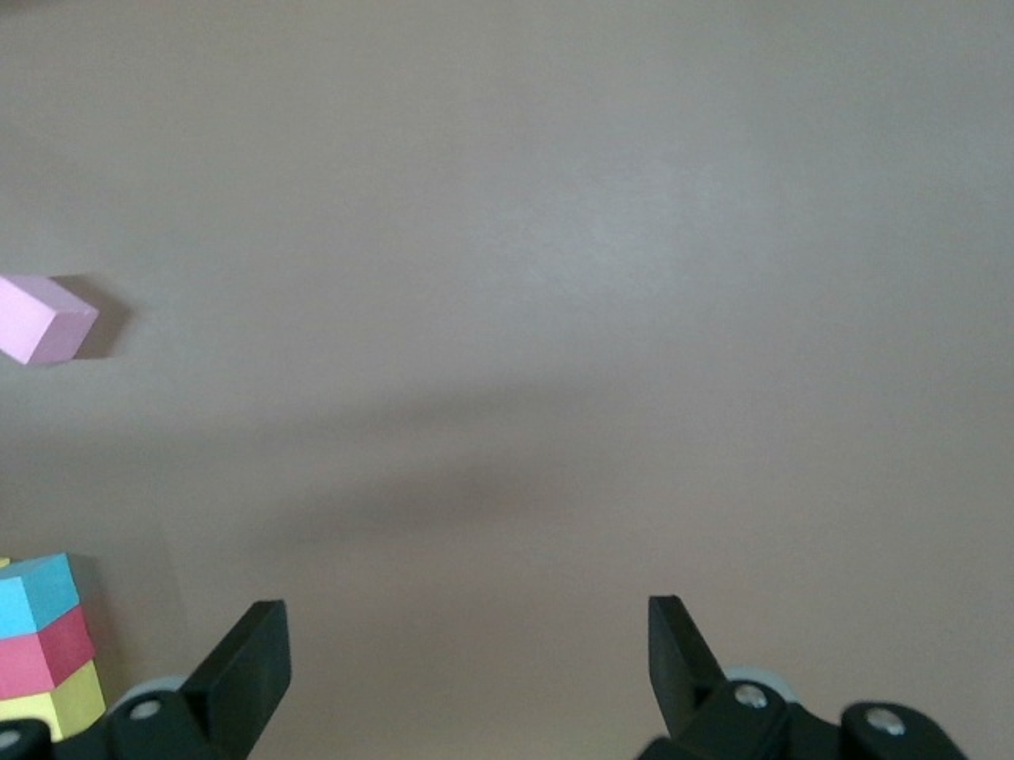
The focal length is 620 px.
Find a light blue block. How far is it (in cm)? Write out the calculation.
Position in the image: (37, 586)
Endpoints: (29, 561), (42, 629)
Size in the image = √((42 - 29)² + (629 - 561)²) = 69 px
True size ≈ 7.0 cm
Depth = focal length × true size / size in the image = 620 × 7.0 / 69 = 62.9 cm
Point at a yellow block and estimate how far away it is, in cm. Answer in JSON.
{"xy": [75, 703], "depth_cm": 62.8}
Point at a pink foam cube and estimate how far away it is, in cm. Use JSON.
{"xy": [48, 323], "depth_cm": 55.1}
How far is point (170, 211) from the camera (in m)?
0.60
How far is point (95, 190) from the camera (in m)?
0.60
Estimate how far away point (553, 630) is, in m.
0.64
